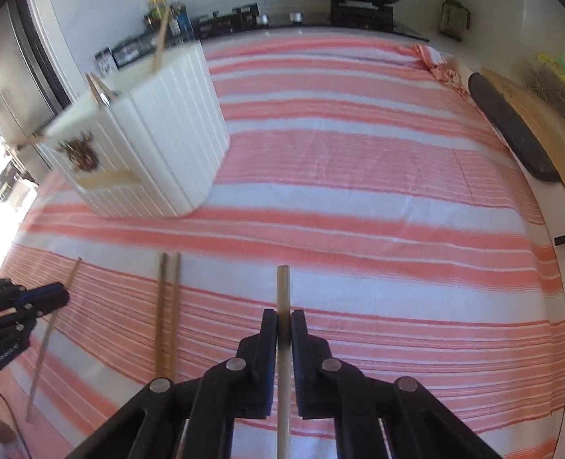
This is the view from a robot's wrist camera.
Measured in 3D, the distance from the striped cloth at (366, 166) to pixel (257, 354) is 8 in.
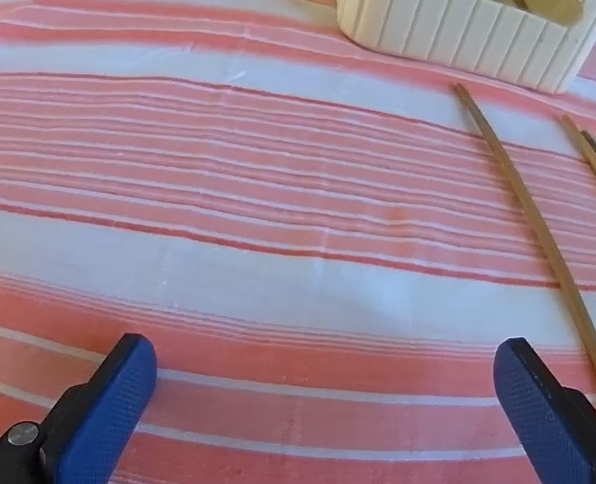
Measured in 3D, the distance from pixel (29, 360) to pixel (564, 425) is 5 in.
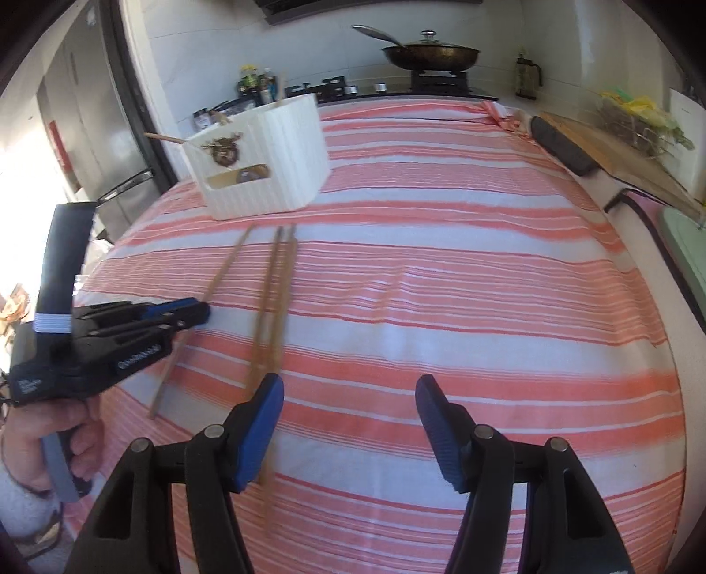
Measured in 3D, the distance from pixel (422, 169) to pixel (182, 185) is 22 in.
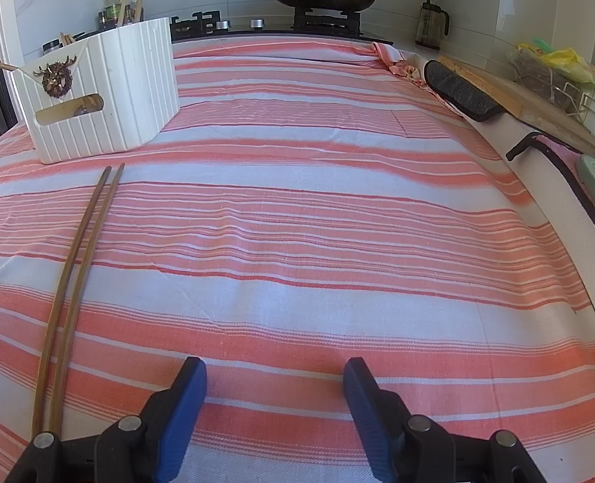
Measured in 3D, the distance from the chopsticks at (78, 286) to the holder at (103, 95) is 7 in.
